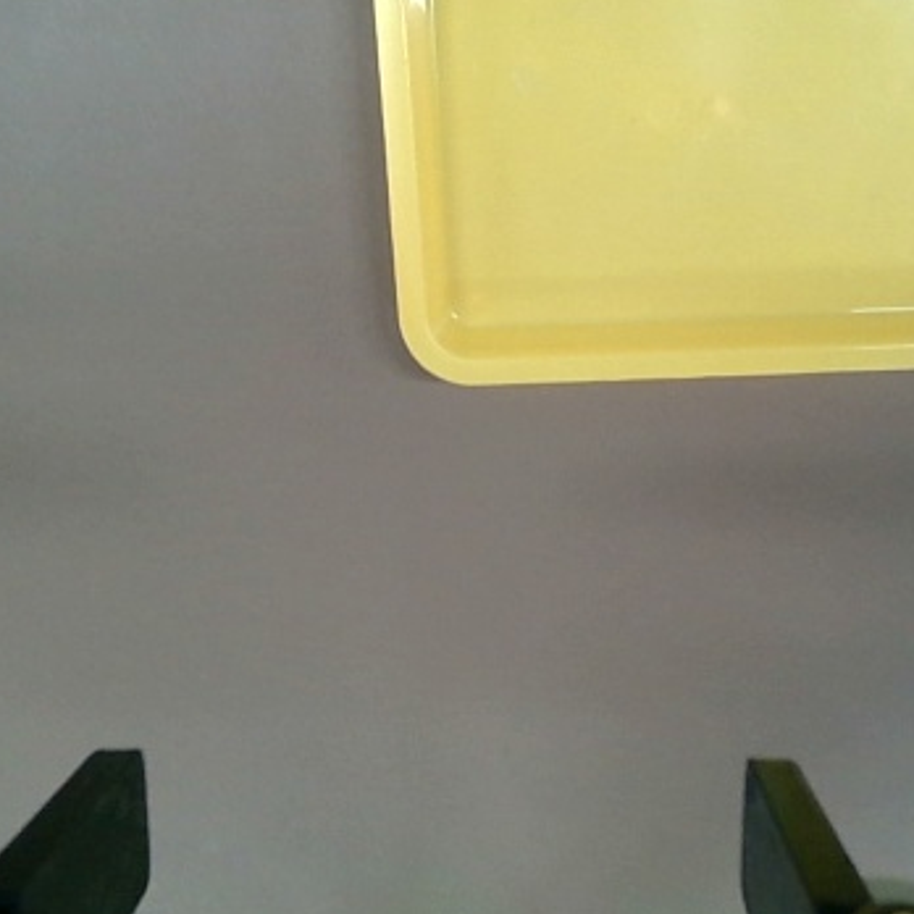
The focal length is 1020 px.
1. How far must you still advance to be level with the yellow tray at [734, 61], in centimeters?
Around 36 centimeters
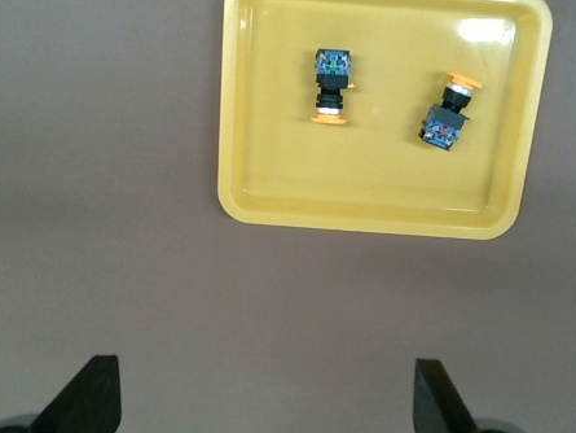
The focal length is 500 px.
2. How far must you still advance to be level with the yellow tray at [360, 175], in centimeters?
Around 41 centimeters
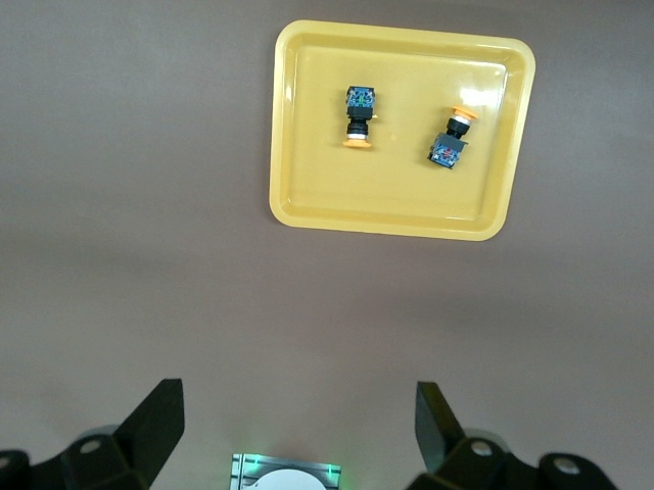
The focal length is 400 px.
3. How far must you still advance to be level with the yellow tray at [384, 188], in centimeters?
Around 42 centimeters
